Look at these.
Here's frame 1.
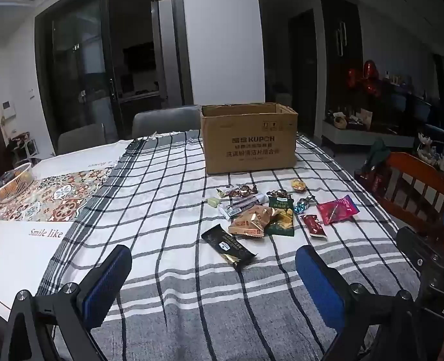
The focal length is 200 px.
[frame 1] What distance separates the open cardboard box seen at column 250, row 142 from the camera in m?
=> Approximately 0.463 m
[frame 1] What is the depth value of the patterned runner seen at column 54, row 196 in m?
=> Approximately 0.470 m
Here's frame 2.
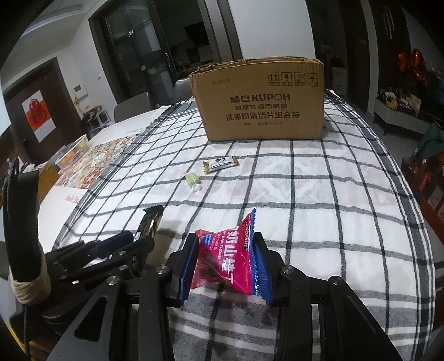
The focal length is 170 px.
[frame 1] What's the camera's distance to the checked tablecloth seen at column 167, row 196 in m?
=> Approximately 0.433 m
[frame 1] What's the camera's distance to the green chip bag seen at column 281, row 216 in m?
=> Approximately 0.338 m
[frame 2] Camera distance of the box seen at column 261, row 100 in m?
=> Approximately 0.257 m
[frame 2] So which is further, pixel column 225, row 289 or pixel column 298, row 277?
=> Pixel column 225, row 289
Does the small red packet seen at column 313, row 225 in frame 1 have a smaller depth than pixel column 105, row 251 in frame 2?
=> No
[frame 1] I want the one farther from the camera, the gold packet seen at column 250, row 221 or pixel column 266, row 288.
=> The gold packet seen at column 250, row 221
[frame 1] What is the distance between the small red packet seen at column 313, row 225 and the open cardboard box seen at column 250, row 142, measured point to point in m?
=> Approximately 0.247 m
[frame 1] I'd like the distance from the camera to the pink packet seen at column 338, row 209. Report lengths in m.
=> Approximately 0.326 m
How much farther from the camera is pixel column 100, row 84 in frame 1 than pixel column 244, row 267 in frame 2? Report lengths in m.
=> 1.331 m
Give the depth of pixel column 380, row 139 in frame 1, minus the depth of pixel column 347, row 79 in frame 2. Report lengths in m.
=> -1.579 m
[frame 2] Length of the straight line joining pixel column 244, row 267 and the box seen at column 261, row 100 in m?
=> Approximately 0.263 m
